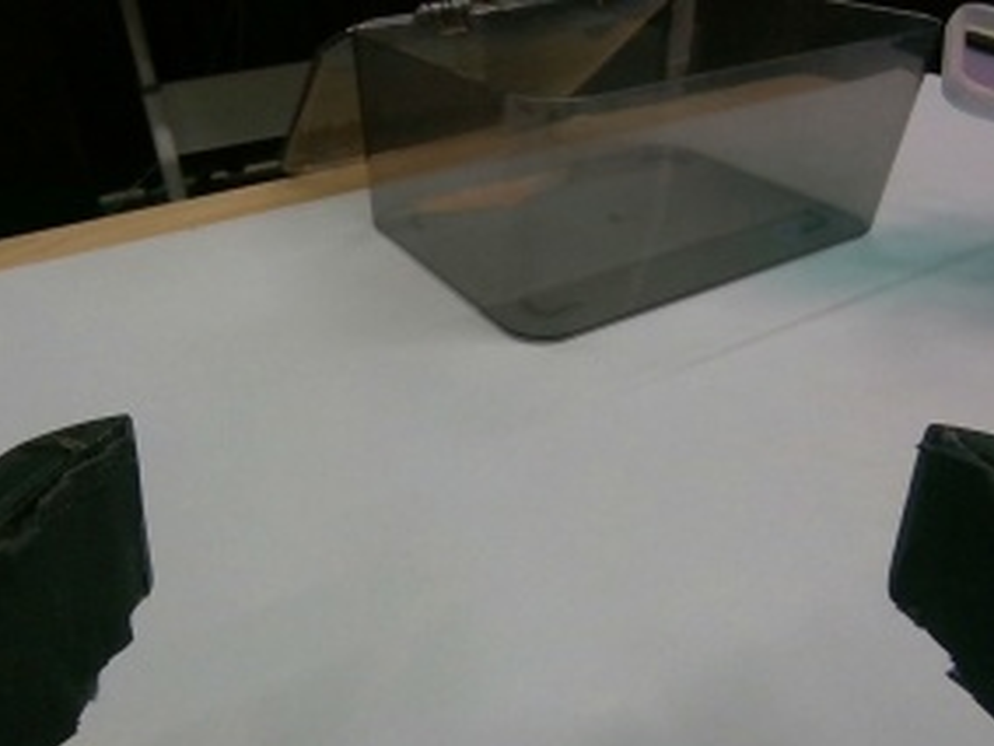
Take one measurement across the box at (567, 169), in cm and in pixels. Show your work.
Physical size ≈ 25.2 cm
Endpoints: (372, 169), (887, 169)
Size in the image = 887 − 372 = 515 px
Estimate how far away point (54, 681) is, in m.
0.07
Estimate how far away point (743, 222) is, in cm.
33.8
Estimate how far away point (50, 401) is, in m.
0.30
